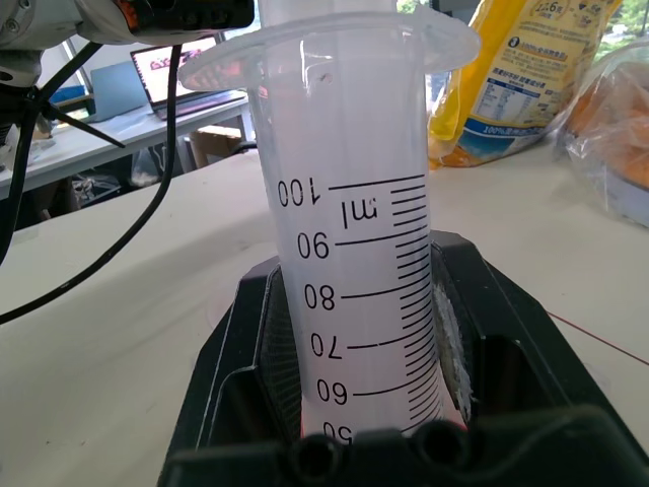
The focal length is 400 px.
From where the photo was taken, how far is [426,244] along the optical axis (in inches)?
2.99

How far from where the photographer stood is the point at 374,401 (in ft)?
0.258

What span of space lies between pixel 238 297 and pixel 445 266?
1.48 inches

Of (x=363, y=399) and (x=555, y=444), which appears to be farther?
(x=363, y=399)

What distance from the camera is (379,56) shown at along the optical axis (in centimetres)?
6.9

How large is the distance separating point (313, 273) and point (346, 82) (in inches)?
1.35

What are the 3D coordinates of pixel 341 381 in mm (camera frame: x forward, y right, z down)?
(79, 4, 27)

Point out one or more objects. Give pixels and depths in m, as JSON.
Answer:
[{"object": "syringe", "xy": [356, 255], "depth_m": 0.072}]

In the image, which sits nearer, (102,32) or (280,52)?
(280,52)

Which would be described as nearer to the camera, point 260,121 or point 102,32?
point 260,121

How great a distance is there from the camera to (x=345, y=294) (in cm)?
7.4

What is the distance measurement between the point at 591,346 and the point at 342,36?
0.747 ft

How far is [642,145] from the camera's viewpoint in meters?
0.306

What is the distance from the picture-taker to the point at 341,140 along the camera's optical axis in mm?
69

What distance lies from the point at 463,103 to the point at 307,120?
0.437 metres

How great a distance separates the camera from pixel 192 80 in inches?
3.10

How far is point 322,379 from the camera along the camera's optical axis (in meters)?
0.080

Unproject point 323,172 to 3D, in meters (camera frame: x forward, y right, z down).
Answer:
(0.070, 0.001, -0.012)
